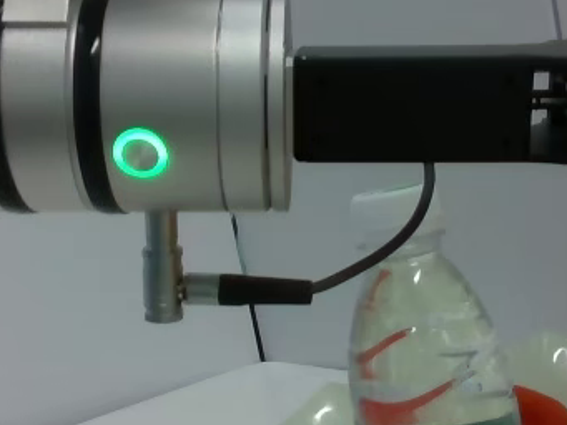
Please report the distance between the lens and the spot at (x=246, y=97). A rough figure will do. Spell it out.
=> Twenty-five centimetres.
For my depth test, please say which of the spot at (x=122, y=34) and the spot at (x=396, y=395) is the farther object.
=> The spot at (x=396, y=395).
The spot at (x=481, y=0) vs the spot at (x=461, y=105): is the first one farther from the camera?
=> Yep.
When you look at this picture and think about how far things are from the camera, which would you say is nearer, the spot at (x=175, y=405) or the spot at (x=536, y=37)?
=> The spot at (x=536, y=37).
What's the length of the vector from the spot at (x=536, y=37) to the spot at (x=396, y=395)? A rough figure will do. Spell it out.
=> Thirty-three centimetres.
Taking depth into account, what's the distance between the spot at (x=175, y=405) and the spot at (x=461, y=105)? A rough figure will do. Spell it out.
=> Sixty-four centimetres.
